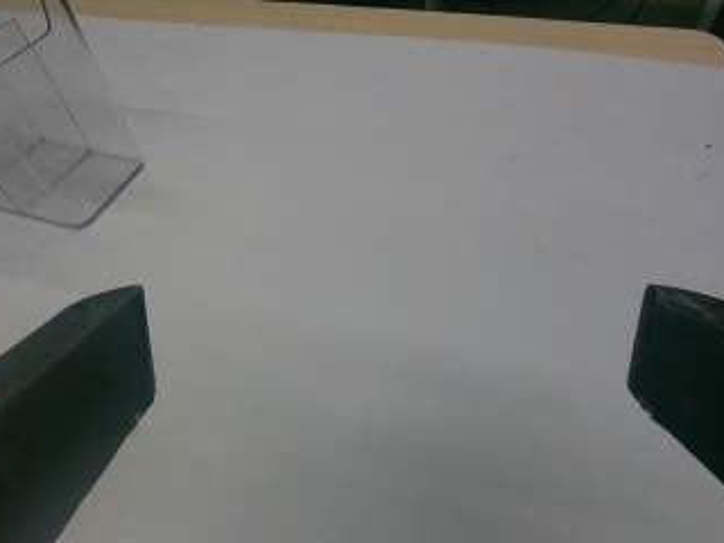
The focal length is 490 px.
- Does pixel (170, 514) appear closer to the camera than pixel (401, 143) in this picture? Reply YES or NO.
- YES.
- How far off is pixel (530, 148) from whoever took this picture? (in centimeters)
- 27.5cm.
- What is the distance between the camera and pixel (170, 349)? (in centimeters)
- 20.4cm.
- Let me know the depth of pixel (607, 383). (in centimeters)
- 18.6cm.
